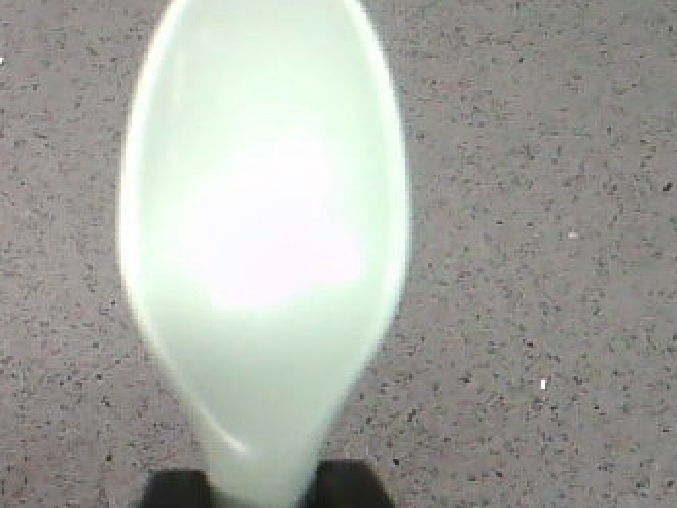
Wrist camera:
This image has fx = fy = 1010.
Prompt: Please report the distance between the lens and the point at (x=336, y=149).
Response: 113mm

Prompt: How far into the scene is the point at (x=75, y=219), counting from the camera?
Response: 422mm

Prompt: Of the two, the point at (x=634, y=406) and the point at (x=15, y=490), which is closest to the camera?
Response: the point at (x=15, y=490)

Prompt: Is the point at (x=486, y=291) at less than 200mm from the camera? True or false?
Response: false

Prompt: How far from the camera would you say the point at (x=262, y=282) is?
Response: 110mm

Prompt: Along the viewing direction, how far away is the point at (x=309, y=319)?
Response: 111mm

